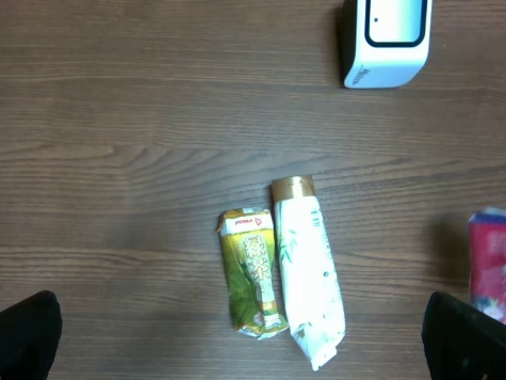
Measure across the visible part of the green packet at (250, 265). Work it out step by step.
Real size ≈ 13.6 cm
Edge pixels: (243, 209), (261, 338)
Size in pixels = √((261 - 243)² + (338 - 209)²) = 130 px
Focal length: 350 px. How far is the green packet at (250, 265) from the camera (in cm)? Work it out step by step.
Distance from the camera = focal length × real size / size in pixels = 350 × 13.6 / 130 = 36.6 cm
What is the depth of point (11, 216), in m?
0.398
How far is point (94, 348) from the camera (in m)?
0.385
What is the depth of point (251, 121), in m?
0.438
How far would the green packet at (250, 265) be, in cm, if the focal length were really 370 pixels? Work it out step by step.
Distance from the camera = focal length × real size / size in pixels = 370 × 13.6 / 130 = 38.7 cm
